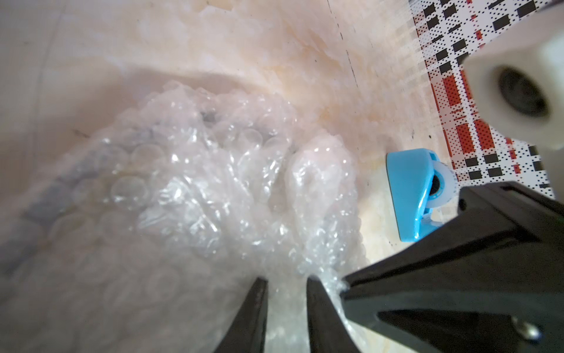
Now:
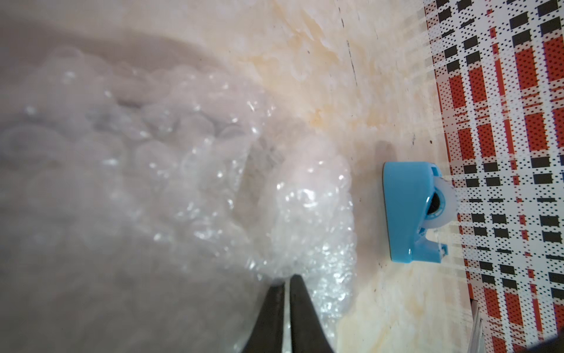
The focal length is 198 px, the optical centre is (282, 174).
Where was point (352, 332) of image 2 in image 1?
hidden
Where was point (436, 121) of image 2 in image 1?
[434, 119]
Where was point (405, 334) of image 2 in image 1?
hidden
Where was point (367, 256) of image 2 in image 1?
[378, 233]
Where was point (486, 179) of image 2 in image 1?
[488, 170]
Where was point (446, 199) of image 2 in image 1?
[445, 179]
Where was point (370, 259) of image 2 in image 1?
[381, 237]
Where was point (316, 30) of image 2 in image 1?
[320, 43]
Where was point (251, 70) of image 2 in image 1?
[274, 76]
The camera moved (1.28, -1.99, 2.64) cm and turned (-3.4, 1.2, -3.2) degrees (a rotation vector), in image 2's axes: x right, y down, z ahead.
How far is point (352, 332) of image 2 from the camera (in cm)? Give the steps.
Match in image 1: hidden, so can't triangulate
Estimated depth ≈ 15.5 cm
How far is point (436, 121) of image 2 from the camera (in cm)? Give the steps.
Match in image 1: (434, 119)
Lens distortion: small
Without the rotation = (434, 119) rotated by (3.4, -1.2, 3.2) degrees = (433, 116)
Parallax in y = 116 − 121 = -5 px, too small to triangulate
Estimated depth ≈ 40.0 cm
